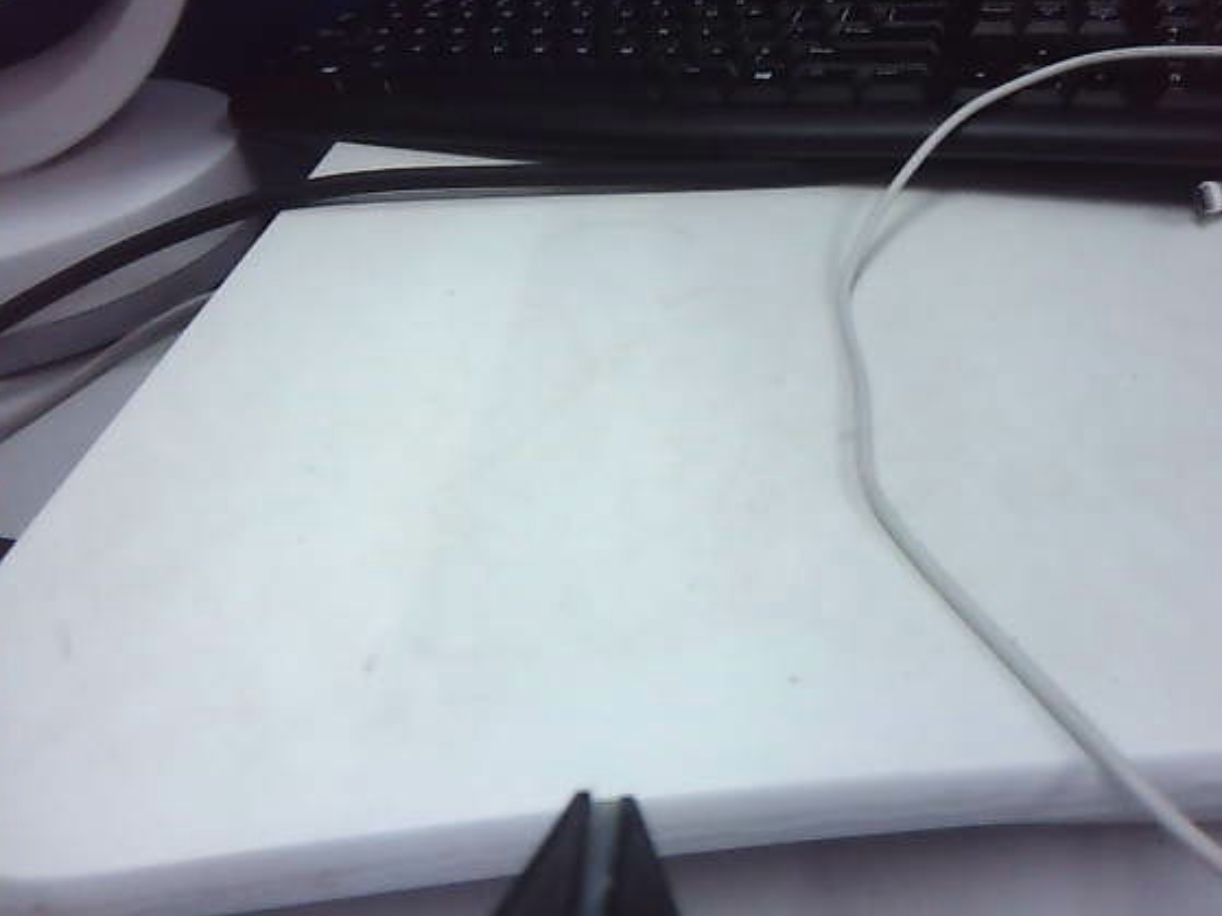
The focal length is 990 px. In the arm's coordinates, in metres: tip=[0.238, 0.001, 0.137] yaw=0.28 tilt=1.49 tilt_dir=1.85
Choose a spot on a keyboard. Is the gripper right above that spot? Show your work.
Keyboard: pixel (814, 38)
Going straight down, the gripper lands: below the image
Error right in the image ≈ 0.049 m
Error up in the image ≈ 0.334 m
Image right, in the arm's axes = (cos(yaw), sin(yaw)) = (cos(0.28), sin(0.28)) = (0.961, 0.276)
Image up, in the arm's axes = (-sin(yaw), cos(yaw)) = (-0.276, 0.961)
Move = error right · image right + error up · image up = 0.049 · (0.961, 0.276) + 0.334 · (-0.276, 0.961) = (-0.045, 0.334) m
New position = tip + move = (0.238, 0.001) + (-0.045, 0.334) = (0.193, 0.335) m
Length of the move = √((-0.045)² + 0.334²) = 0.337 m
Lined up (within 0.02 m)? 0.337 ≥ 0.02, so no
